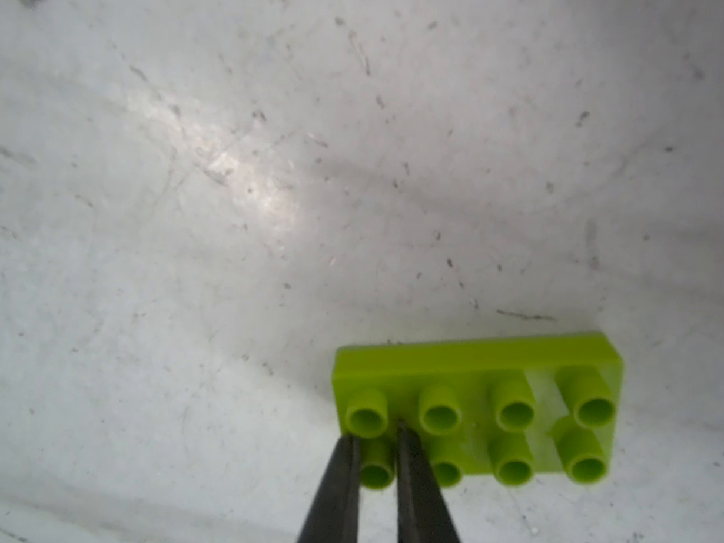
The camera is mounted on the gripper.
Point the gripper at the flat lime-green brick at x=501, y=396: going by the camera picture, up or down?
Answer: Up.
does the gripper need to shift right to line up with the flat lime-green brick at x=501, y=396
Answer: Yes.
